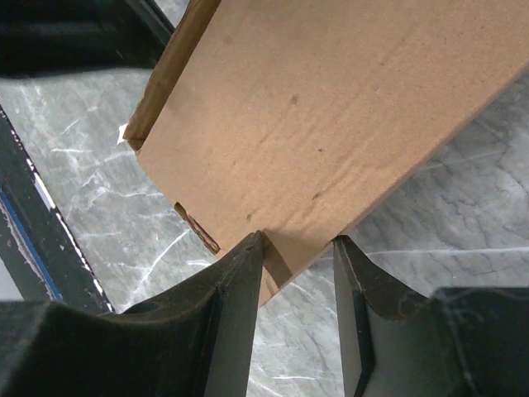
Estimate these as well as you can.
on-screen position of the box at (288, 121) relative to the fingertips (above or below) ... above
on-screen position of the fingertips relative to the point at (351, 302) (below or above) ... above
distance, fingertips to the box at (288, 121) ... 2.0 inches
